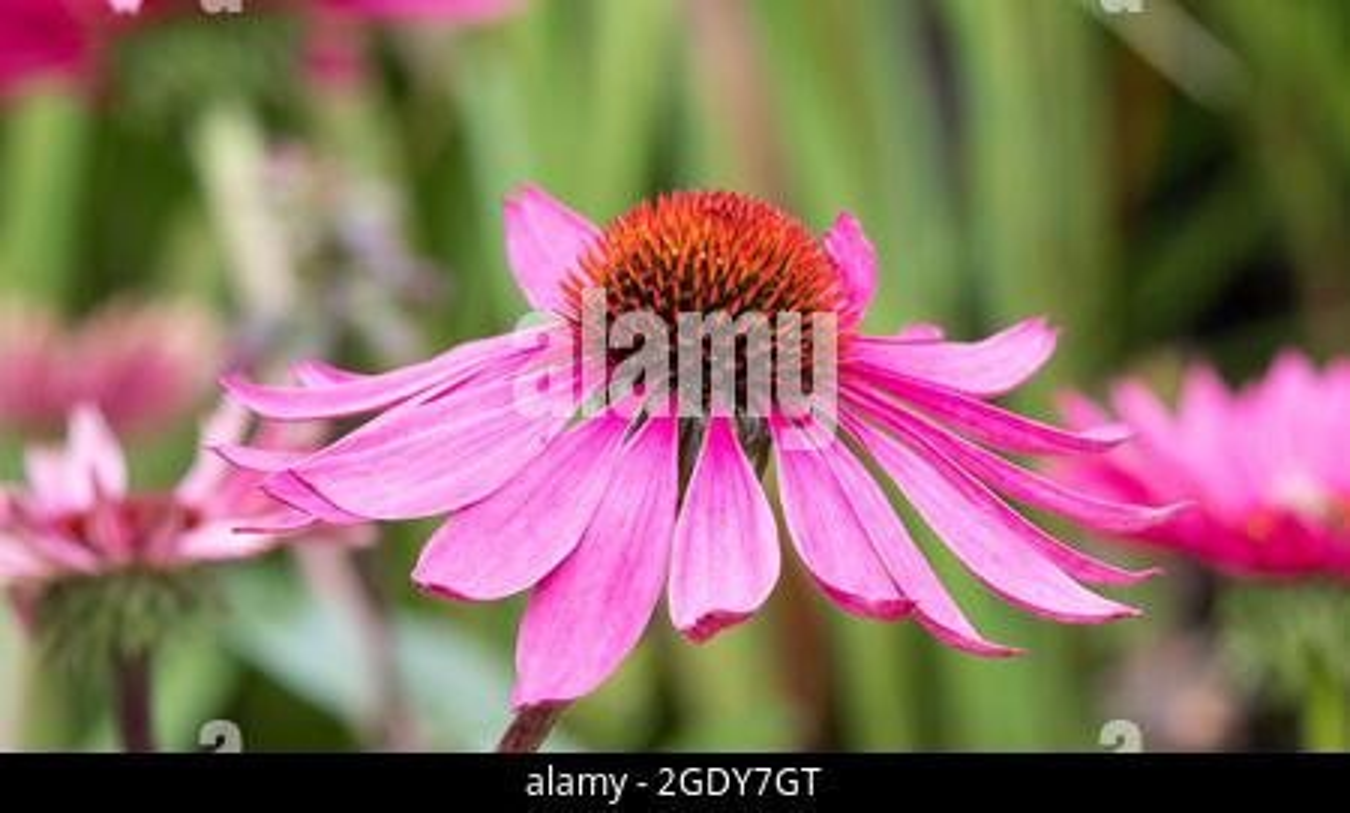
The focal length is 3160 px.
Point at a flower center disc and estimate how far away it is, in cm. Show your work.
Position in the image: (712, 298)
Edges: (580, 262), (832, 331)
Size in pixels = √((832 - 580)² + (331 - 262)²) = 261 px
Physical size ≈ 3.5 cm
Depth = focal length · physical size / size in pixels = 3160 · 3.5 / 261 = 42.4 cm
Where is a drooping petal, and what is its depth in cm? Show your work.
Position in the image: (1033, 481)
Edges: (856, 397), (1153, 526)
Size in pixels = √((1153 - 856)² + (526 - 397)²) = 324 px
Physical size ≈ 3.9 cm
Depth = focal length · physical size / size in pixels = 3160 · 3.9 / 324 = 38.0 cm
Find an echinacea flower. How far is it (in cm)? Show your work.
Position in the image: (709, 451)
Edges: (223, 451), (1159, 514)
Size in pixels = √((1159 - 223)² + (514 - 451)²) = 938 px
Physical size ≈ 11.2 cm
Depth = focal length · physical size / size in pixels = 3160 · 11.2 / 938 = 37.7 cm
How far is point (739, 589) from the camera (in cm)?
35.2
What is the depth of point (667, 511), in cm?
36.5
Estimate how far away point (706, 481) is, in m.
0.37
